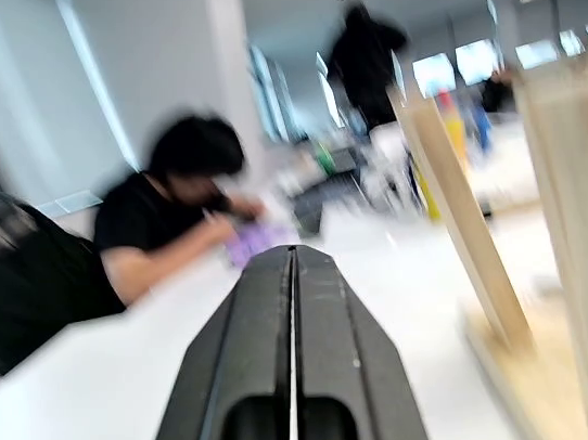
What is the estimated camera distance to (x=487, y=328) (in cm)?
28.7

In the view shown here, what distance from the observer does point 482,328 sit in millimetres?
290

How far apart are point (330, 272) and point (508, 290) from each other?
0.222m

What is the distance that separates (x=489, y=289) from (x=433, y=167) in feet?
0.326

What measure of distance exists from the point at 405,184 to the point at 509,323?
1.483 ft

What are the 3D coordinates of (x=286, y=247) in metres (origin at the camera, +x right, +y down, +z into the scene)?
(-0.002, 0.008, 0.090)

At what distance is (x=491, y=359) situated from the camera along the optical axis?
258 millimetres

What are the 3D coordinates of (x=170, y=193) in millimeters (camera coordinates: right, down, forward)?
(-346, -74, 920)

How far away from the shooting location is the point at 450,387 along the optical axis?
0.858ft

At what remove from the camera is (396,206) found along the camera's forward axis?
0.735 m

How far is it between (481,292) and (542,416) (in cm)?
8.3

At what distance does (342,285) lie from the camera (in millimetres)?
72

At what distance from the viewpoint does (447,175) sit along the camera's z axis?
21.8 centimetres

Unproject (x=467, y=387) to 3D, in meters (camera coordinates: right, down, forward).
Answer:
(0.136, 0.132, 0.257)

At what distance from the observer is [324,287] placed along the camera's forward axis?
7.1 cm

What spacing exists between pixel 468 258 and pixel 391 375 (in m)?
0.208

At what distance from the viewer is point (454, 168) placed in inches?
8.57
